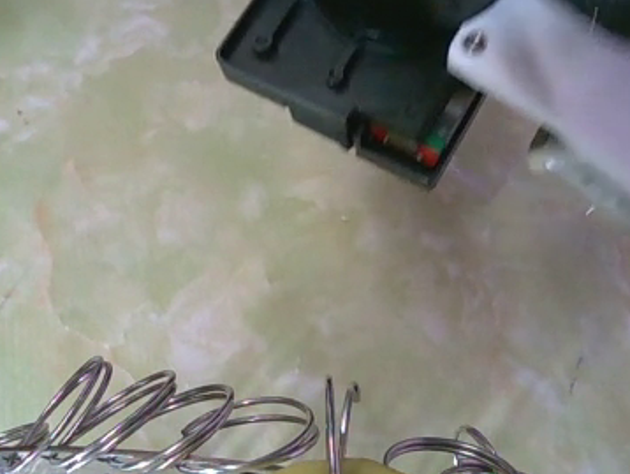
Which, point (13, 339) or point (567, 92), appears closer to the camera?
point (567, 92)

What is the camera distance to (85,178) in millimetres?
283

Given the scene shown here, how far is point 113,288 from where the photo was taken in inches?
10.38

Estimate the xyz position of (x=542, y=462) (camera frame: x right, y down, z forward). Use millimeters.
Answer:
(85, 84, 256)

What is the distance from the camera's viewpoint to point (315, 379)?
0.258 m

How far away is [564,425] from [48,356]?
195 mm

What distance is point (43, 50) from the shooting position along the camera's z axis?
0.310 metres

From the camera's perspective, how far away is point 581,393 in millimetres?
271

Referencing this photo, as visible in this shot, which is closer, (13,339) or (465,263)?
(13,339)

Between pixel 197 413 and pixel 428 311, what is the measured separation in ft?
0.324

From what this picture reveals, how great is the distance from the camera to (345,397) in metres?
0.257

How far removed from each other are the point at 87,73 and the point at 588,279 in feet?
0.787

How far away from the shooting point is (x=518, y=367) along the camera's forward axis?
272mm

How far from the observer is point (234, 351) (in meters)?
0.259

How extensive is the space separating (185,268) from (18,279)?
62mm

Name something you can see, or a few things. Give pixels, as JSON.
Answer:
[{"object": "keyring", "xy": [99, 446]}]

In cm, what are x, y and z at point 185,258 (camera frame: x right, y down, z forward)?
(-5.1, 0.8, 27.3)

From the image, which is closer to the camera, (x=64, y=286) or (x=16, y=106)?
(x=64, y=286)
